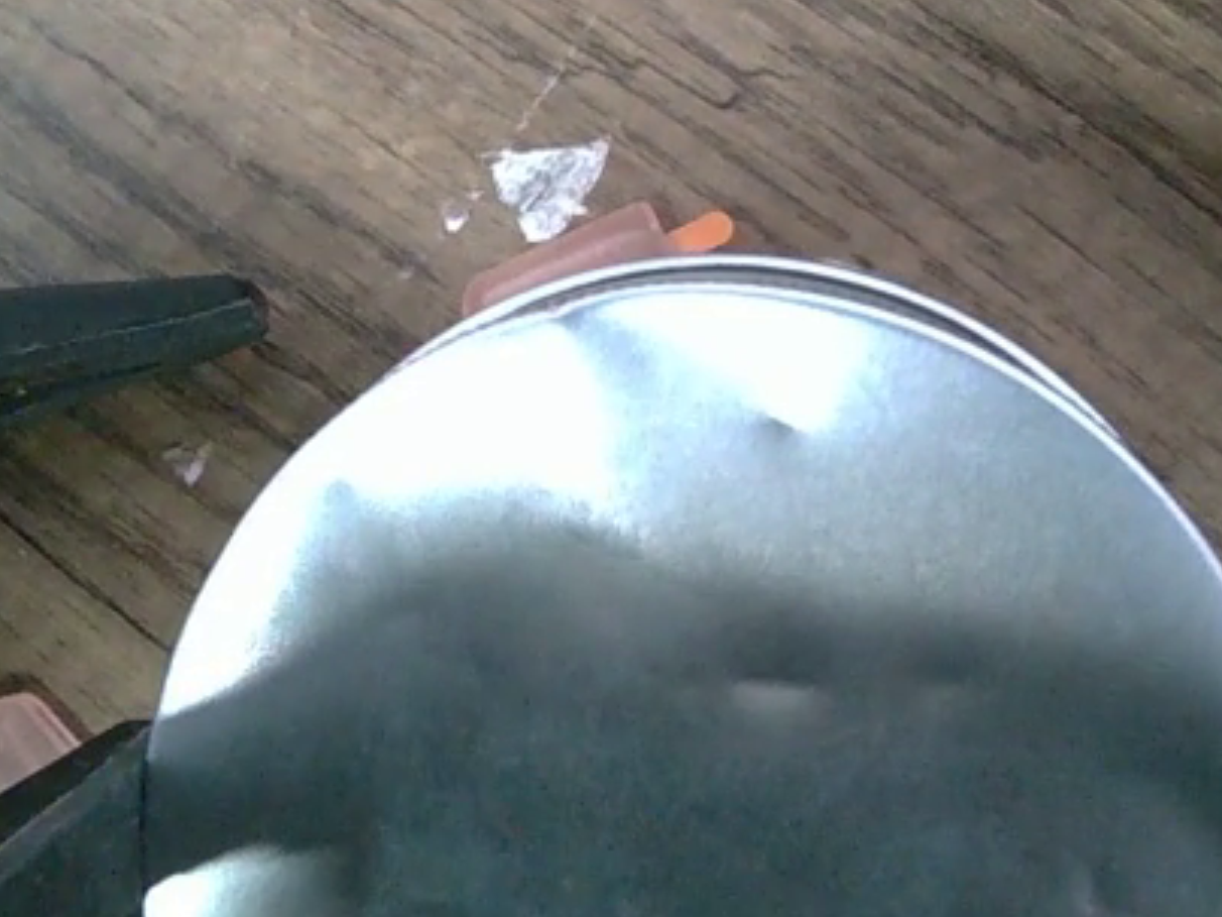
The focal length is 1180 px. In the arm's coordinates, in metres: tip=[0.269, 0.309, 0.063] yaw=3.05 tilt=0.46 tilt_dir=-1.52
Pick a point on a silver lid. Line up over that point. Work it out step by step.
Silver lid: pixel (715, 691)
Where the gripper would land: (706, 792)
Offset right in the image ≈ 0.002 m
Offset up in the image ≈ 0.012 m
Image right, in the arm's axes = (cos(yaw), sin(yaw)) = (cos(3.05), sin(3.05)) = (-0.996, 0.091)
Image up, in the arm's axes = (-sin(yaw), cos(yaw)) = (-0.091, -0.996)
Move = offset right × image right + offset up × image up = 0.002 × (-0.996, 0.091) + 0.012 × (-0.091, -0.996) = (-0.003, -0.012) m
New position = tip + move = (0.269, 0.309) + (-0.003, -0.012) = (0.266, 0.297) m
Distance to move = √((-0.003)² + (-0.012)²) = 0.012 m
Already lined up (within 0.02 m)? 0.012 < 0.02, so yes
